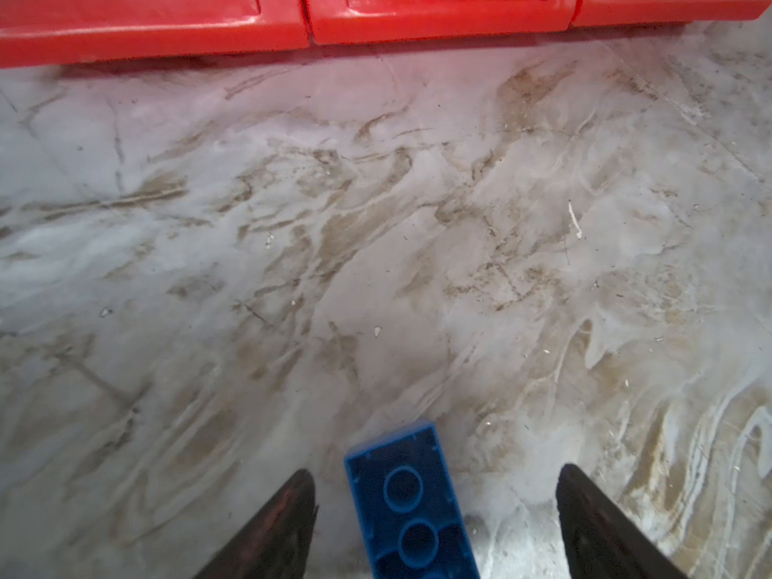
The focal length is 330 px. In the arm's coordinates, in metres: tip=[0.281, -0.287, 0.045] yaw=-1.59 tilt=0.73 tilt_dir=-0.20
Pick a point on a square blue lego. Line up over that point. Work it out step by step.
Square blue lego: at (416, 541)
Going straight down, the gripper lands at: (423, 478)
Offset right in the image ≈ -0.002 m
Offset up in the image ≈ -0.018 m
Image right, in the arm's axes = (cos(yaw), sin(yaw)) = (cos(-1.59), sin(-1.59)) = (-0.019, -1.000)
Image up, in the arm's axes = (-sin(yaw), cos(yaw)) = (1.000, -0.019)
Move = offset right · image right + offset up · image up = -0.002 · (-0.019, -1.000) + (-0.018) · (1.000, -0.019) = (-0.018, 0.002) m
Goal = tip + move = (0.281, -0.287) + (-0.018, 0.002) = (0.263, -0.285) m
Distance to move = √((-0.018)² + 0.002²) = 0.018 m
Already lined up (within 0.02 m)? 0.018 < 0.02, so yes
